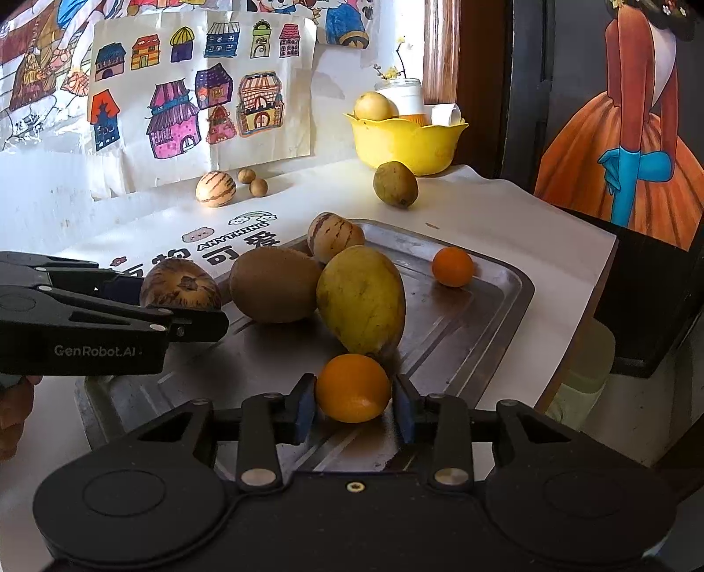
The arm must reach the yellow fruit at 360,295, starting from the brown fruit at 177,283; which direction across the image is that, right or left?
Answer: Right.
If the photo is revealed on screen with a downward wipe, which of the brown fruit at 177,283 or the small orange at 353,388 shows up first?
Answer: The brown fruit.
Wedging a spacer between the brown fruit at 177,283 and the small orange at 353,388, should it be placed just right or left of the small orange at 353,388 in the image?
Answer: Left.
